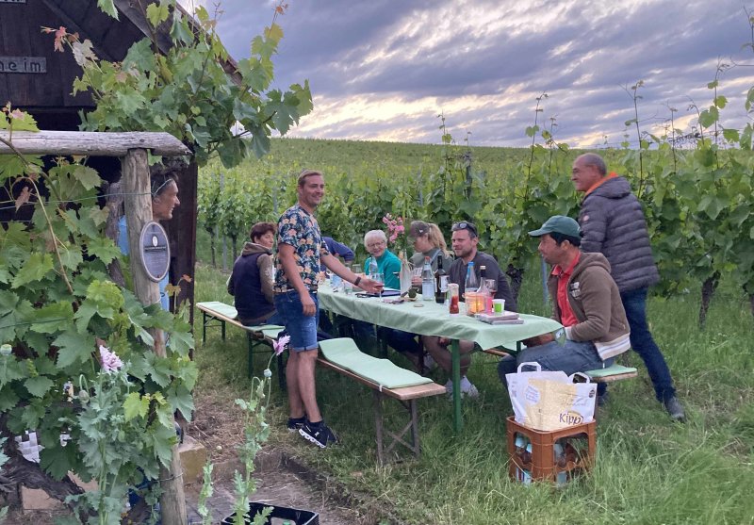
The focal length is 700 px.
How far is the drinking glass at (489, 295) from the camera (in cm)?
472.3
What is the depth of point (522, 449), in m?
3.834
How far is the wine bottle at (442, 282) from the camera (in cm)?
525.4
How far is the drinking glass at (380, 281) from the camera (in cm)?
581.2
